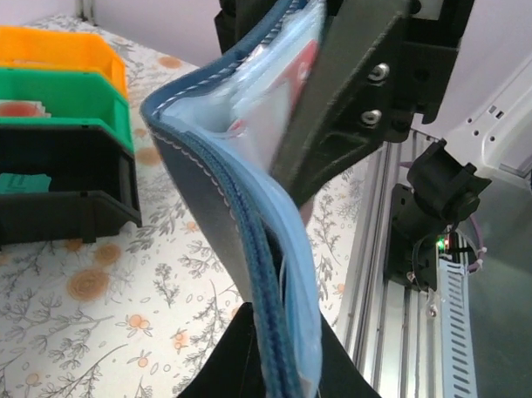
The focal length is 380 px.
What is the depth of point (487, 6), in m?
0.624
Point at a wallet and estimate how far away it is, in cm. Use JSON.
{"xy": [259, 365], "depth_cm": 6.5}
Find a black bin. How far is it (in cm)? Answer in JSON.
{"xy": [87, 205], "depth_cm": 37.9}
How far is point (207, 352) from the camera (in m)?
0.372
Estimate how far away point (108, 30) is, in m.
0.854
